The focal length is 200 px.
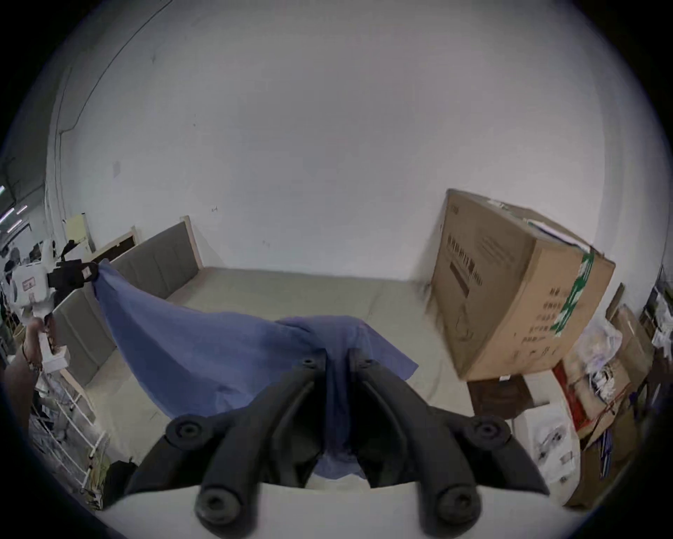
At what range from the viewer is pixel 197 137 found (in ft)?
2.591

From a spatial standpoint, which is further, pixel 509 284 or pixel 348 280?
pixel 348 280

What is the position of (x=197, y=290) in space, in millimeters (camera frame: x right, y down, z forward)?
(-802, 118, 968)

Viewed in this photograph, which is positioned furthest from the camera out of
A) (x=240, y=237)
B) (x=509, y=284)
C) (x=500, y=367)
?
(x=240, y=237)

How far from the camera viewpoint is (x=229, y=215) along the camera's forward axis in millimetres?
1014

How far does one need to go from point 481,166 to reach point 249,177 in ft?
3.714

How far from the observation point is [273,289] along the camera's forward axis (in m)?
0.971

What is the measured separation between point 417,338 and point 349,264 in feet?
1.713

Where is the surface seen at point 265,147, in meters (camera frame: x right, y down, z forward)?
(-0.338, -0.588, 0.801)

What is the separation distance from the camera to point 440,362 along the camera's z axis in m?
0.579

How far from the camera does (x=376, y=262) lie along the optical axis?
1016 mm

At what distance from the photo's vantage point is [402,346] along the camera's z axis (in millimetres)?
655

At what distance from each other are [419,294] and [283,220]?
78.2 centimetres

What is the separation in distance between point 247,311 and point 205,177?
31.99 inches

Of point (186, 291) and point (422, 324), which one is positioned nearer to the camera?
point (422, 324)

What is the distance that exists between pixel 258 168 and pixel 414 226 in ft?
2.680

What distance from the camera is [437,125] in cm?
63.2

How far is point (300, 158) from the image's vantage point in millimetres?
815

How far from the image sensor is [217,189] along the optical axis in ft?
3.092

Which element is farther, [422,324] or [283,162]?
[283,162]

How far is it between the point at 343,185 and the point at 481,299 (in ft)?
2.352

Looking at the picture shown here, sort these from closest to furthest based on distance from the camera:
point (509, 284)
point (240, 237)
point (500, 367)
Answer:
point (509, 284)
point (500, 367)
point (240, 237)

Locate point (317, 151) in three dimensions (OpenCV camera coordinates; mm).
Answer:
(-86, -531, 787)
